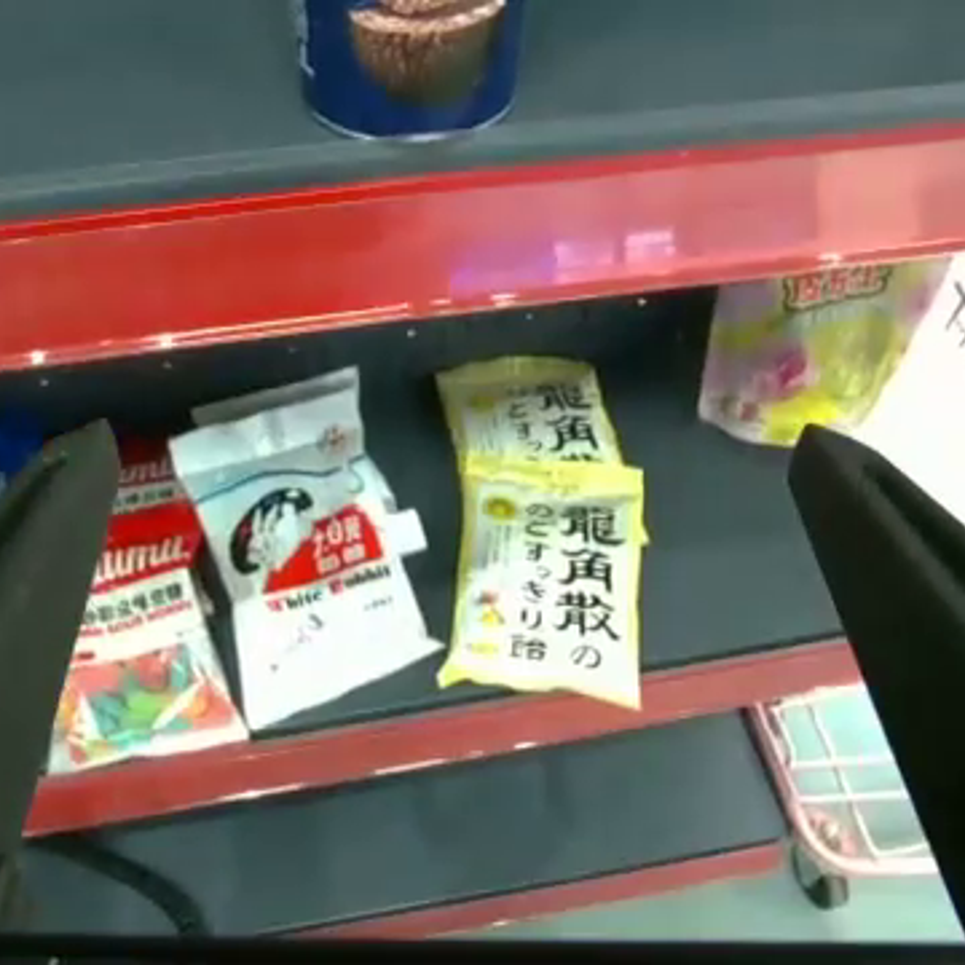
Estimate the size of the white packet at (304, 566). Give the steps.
Physical size ~ 20.4 cm
Edges: (255, 416), (345, 691)
Size in pixels = sqrt((345 - 255)**2 + (691 - 416)**2) = 289 px
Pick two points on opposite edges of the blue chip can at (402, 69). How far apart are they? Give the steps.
Physical size ~ 5.9 cm
Edges: (301, 69), (516, 69)
Size in pixels = 516 - 301 = 215 px
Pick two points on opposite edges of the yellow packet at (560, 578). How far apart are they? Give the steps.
Physical size ~ 12.3 cm
Edges: (460, 566), (635, 588)
Size in pixels = sqrt((635 - 460)**2 + (588 - 566)**2) = 176 px
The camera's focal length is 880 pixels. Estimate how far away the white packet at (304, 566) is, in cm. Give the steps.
Depth = focal length * physical size / size in pixels = 880 * 20.4 / 289 = 62.1 cm
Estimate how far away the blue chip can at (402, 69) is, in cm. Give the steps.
Depth = focal length * physical size / size in pixels = 880 * 5.9 / 215 = 24.1 cm
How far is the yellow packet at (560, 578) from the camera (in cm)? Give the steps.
Depth = focal length * physical size / size in pixels = 880 * 12.3 / 176 = 61.5 cm
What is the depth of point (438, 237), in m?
0.25
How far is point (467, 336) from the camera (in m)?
0.73
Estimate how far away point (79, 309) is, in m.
0.24
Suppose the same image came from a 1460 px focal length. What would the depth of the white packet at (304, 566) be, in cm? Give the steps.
Depth = focal length * physical size / size in pixels = 1460 * 20.4 / 289 = 103.1 cm
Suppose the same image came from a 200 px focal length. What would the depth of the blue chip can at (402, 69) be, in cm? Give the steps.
Depth = focal length * physical size / size in pixels = 200 * 5.9 / 215 = 5.5 cm
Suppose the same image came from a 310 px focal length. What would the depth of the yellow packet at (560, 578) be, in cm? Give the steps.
Depth = focal length * physical size / size in pixels = 310 * 12.3 / 176 = 21.7 cm
